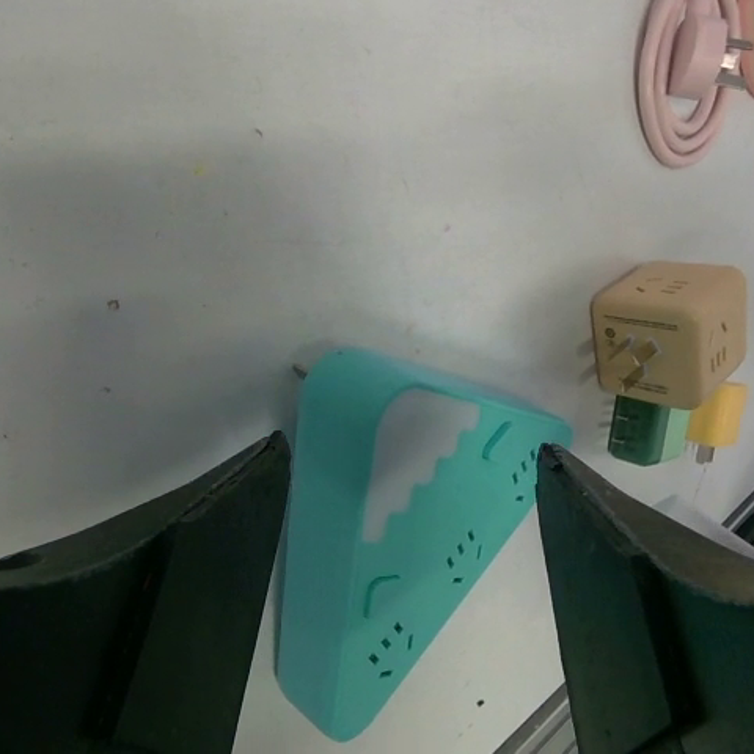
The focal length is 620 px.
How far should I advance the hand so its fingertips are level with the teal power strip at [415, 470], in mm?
16 millimeters
